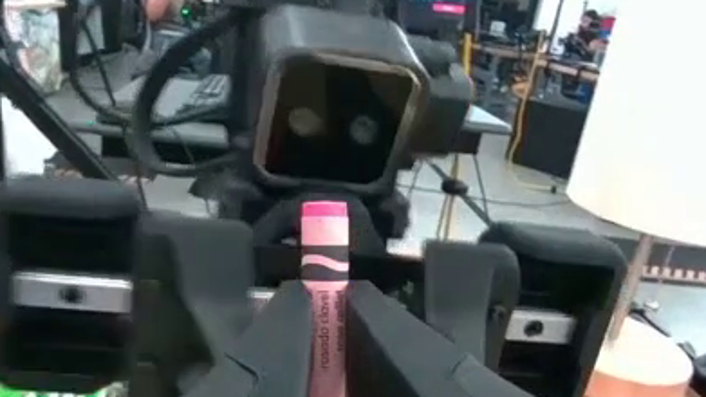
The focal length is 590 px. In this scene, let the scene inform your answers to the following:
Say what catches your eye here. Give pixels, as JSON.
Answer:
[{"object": "pink crayon", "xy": [322, 349]}]

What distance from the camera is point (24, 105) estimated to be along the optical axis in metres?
0.523

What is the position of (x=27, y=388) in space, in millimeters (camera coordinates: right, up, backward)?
(-93, -55, -156)

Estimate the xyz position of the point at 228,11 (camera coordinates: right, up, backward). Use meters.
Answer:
(-0.050, 0.074, -0.227)

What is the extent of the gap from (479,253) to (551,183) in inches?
170.21

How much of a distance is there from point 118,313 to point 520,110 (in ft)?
15.019

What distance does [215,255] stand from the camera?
0.144 m

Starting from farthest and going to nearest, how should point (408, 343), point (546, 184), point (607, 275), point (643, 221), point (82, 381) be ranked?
point (546, 184)
point (643, 221)
point (607, 275)
point (82, 381)
point (408, 343)

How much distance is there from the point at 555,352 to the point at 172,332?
0.124m

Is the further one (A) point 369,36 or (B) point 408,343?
(A) point 369,36

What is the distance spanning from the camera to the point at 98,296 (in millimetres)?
155

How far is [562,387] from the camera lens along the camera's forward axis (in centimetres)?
19.8

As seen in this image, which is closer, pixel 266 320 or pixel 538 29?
pixel 266 320

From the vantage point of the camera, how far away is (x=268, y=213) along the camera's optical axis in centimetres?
18.2

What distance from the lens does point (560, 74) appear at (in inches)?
184.04

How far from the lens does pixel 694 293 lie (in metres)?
2.953

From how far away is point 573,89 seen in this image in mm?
4644

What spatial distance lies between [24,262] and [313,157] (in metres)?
0.089
